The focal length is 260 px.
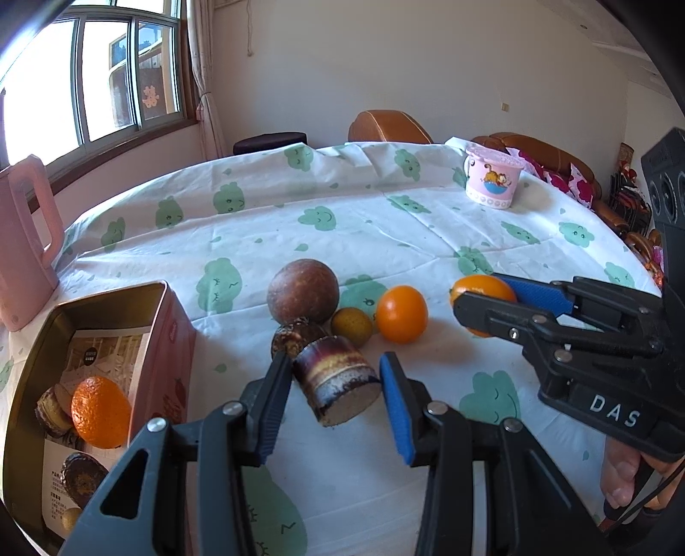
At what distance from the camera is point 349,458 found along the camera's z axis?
114 mm

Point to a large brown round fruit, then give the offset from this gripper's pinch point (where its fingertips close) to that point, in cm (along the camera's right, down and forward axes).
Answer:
[303, 291], offset (-1.8, -3.5, 1.9)

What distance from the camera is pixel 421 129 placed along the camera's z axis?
1140 mm

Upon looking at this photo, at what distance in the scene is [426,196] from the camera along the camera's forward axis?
1.185 ft

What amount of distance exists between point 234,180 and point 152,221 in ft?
0.44

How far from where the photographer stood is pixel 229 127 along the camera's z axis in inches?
75.94

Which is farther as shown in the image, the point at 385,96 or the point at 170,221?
the point at 385,96

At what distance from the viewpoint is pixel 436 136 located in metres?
2.07

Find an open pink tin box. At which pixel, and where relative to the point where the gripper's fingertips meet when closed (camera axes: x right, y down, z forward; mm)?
[167,325], offset (-100, -15, 3)

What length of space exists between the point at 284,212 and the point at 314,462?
0.929 ft

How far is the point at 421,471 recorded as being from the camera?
0.11 metres

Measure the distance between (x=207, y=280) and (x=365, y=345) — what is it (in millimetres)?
152

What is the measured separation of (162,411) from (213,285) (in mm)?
129

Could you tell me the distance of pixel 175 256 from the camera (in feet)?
0.80

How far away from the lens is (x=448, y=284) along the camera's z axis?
211mm

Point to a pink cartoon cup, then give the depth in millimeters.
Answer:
[492, 182], 325 millimeters

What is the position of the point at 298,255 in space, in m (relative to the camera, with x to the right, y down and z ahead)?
(-0.035, -0.036, 0.247)

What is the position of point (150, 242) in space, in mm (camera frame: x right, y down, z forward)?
(-236, -64, 269)

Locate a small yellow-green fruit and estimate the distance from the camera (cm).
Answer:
[352,327], 15.7 cm

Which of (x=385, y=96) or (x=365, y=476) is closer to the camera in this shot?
(x=365, y=476)

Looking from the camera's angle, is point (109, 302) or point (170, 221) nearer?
point (109, 302)
